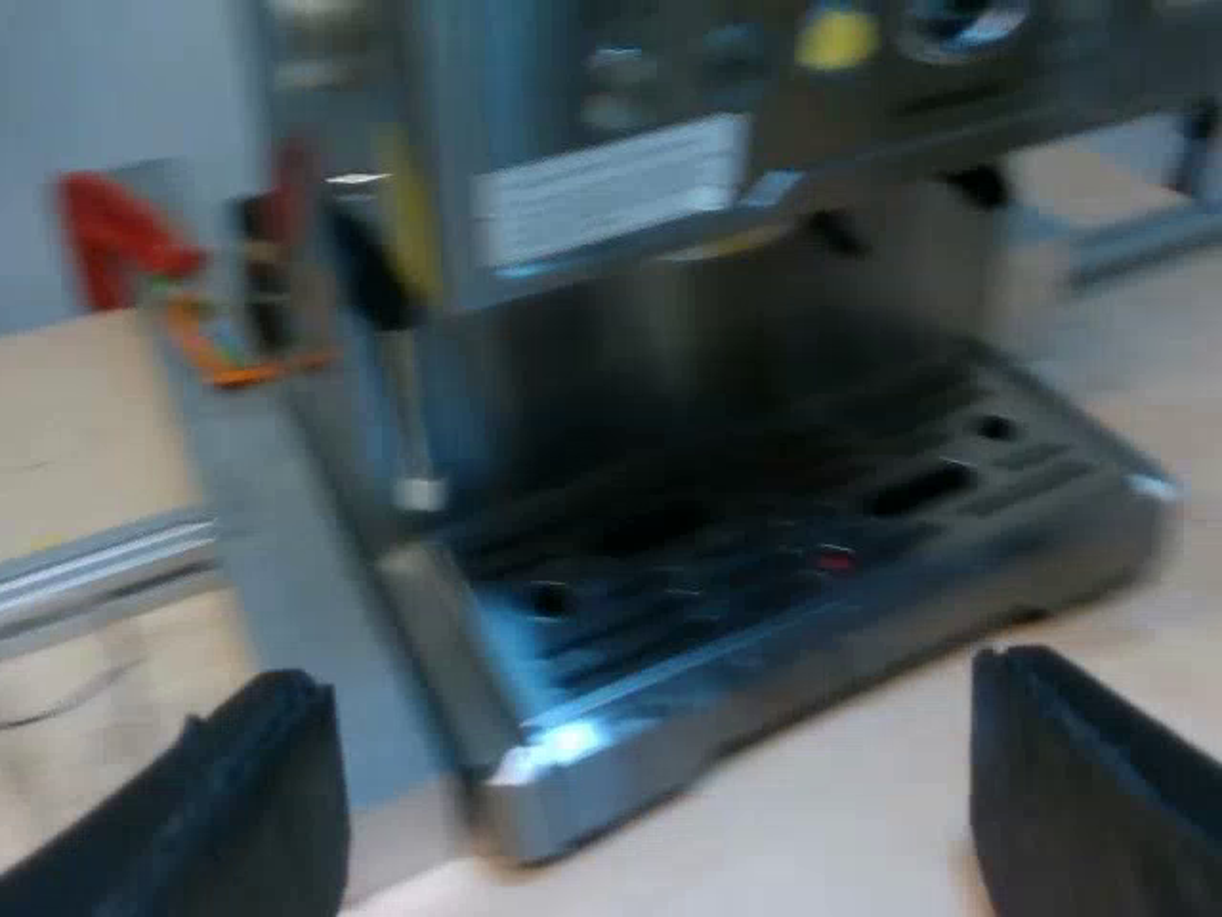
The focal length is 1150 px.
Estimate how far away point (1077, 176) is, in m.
0.815
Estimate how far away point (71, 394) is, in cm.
64.9
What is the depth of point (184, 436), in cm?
53.7
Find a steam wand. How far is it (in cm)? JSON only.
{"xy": [405, 402], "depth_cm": 42.7}
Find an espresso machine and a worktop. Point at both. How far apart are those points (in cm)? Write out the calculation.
Espresso machine: at (631, 172), depth ≈ 28.9 cm
Worktop: at (821, 822), depth ≈ 43.2 cm
Offset across the image ≈ 21.5 cm
Depth offset = 43.2 - 28.9 = 14.3 cm
Total distance = √(offset across the image² + depth offset²) = √(21.5² + 14.3²) = 25.8 cm
